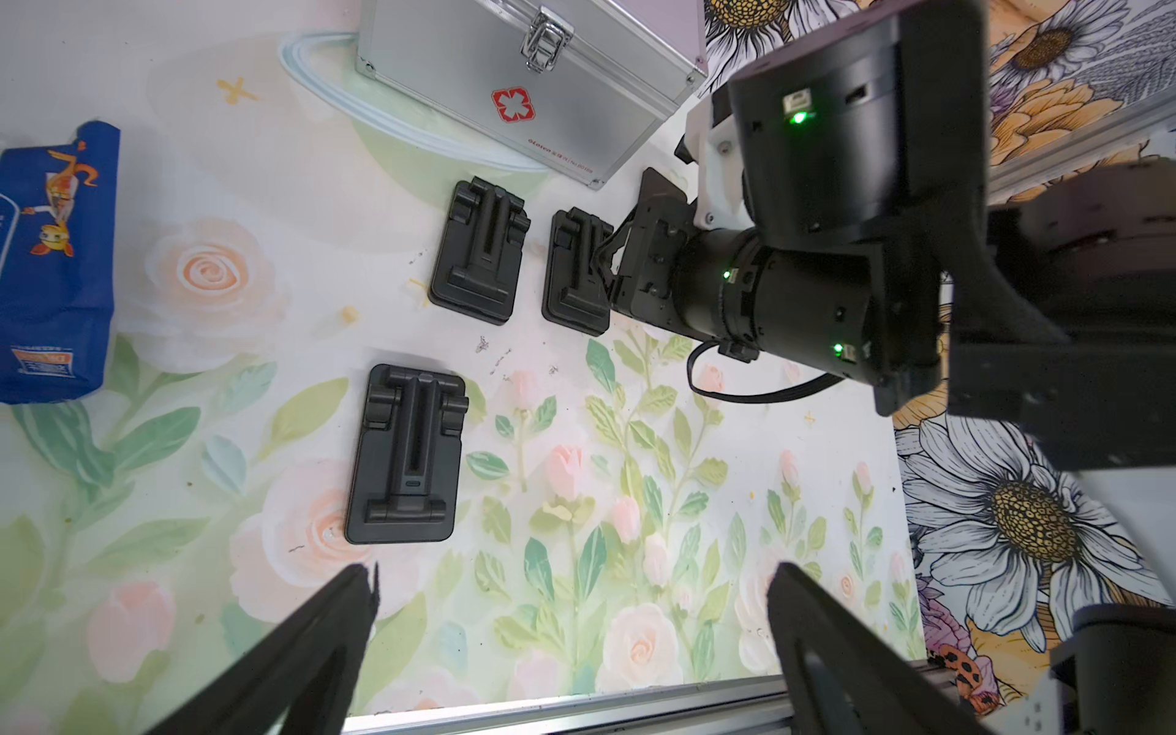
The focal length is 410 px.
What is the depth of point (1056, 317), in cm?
11.9
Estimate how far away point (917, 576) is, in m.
0.70
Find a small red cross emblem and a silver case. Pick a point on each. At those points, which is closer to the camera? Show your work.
Small red cross emblem: at (512, 100), depth ≈ 36.8 cm
Silver case: at (443, 49), depth ≈ 32.6 cm
Compare the depths: 32.6 < 36.8
Answer: silver case
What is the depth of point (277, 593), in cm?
24.8
